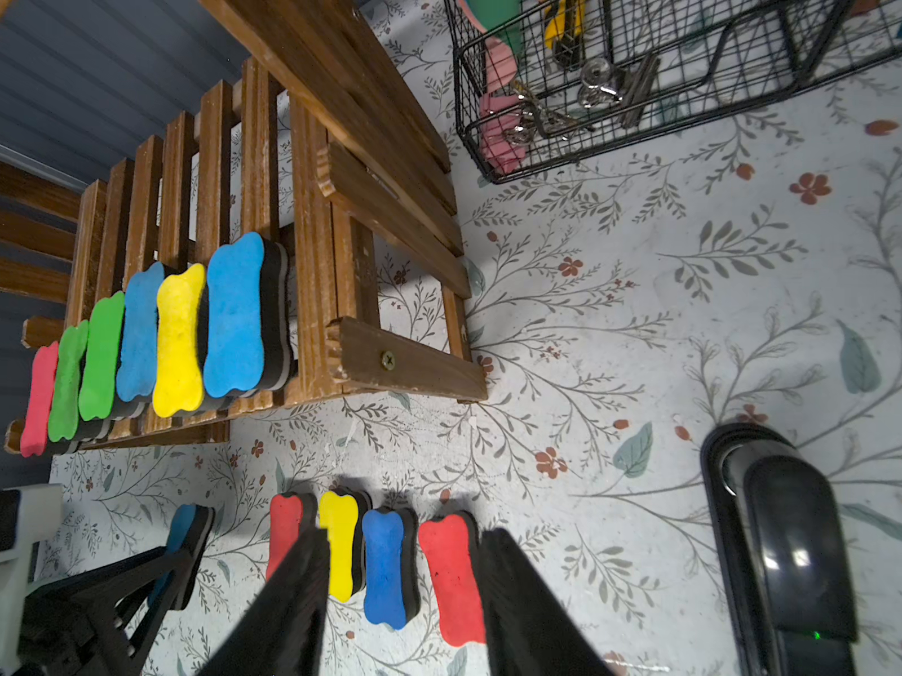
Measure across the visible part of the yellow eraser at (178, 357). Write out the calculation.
Real size: about 6.8 cm
Opposite edges: (178, 412), (179, 274)
Size in the image = sqrt((179 - 178)^2 + (412 - 274)^2) = 138 px
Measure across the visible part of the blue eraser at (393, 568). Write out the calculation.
Real size: about 3.5 cm
Opposite edges: (365, 569), (413, 568)
Size in the image = sqrt((413 - 365)^2 + (569 - 568)^2) = 48 px
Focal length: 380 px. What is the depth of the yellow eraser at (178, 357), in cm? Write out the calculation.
Distance = focal length * real size / size in the image = 380 * 6.8 / 138 = 18.7 cm
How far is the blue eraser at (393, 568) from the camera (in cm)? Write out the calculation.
Distance = focal length * real size / size in the image = 380 * 3.5 / 48 = 27.7 cm
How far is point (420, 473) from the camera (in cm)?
30.1
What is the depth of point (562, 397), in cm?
26.1
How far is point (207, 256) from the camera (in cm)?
22.9
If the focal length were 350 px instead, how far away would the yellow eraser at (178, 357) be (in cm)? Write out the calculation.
Distance = focal length * real size / size in the image = 350 * 6.8 / 138 = 17.2 cm
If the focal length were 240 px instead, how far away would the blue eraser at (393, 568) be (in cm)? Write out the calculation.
Distance = focal length * real size / size in the image = 240 * 3.5 / 48 = 17.5 cm
